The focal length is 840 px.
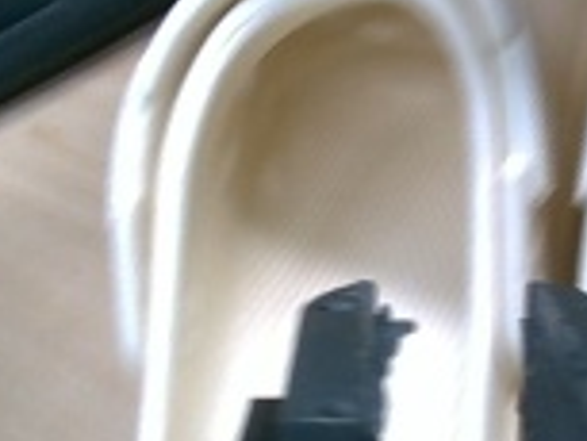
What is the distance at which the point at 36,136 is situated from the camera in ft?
1.155

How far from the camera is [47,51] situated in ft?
1.175

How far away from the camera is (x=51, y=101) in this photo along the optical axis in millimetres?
363

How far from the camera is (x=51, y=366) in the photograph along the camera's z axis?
27.5 cm

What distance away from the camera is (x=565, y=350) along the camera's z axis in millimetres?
83

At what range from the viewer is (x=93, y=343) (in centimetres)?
27.4

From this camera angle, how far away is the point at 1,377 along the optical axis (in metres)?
0.279

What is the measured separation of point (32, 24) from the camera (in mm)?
355

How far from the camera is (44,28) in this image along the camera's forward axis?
0.355m
